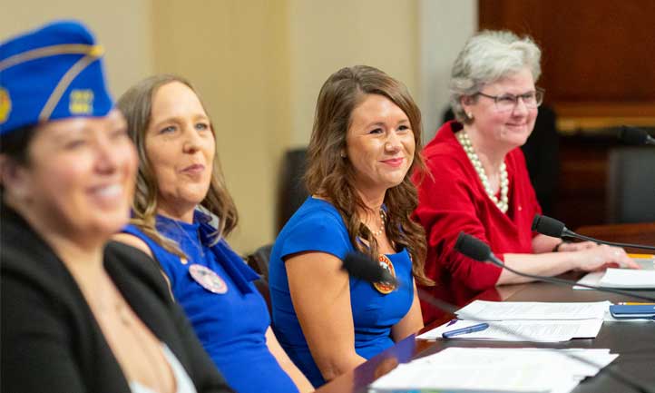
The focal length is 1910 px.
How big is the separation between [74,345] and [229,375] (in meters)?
1.26

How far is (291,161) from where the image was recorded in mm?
10351

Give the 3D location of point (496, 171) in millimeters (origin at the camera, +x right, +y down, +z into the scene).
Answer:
(562, -84, 6328)

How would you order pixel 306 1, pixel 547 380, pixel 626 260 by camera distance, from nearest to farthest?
pixel 547 380
pixel 626 260
pixel 306 1

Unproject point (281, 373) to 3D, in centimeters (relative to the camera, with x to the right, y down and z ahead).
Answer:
(-9, 36, 383)

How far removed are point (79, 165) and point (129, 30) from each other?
216 inches

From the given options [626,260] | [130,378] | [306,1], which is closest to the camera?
[130,378]

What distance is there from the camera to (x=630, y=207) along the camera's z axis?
786 cm

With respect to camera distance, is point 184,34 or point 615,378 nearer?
point 615,378

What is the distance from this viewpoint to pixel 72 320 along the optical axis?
7.71 feet

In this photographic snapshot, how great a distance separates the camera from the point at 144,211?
3.56 m

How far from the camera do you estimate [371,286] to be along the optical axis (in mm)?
4489

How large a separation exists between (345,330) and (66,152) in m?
2.17

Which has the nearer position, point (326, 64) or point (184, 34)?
point (184, 34)

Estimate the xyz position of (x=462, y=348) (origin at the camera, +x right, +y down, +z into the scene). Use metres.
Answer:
(0.26, 0.29, 3.67)

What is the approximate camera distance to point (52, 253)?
7.44ft

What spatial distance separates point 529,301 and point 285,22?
5.92 metres

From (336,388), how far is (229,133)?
633 centimetres

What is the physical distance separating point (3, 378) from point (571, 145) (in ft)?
28.0

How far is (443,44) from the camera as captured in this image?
10.5 m

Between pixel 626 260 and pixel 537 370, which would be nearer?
pixel 537 370

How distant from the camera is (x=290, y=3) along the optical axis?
1053cm

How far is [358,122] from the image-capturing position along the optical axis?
4729 millimetres
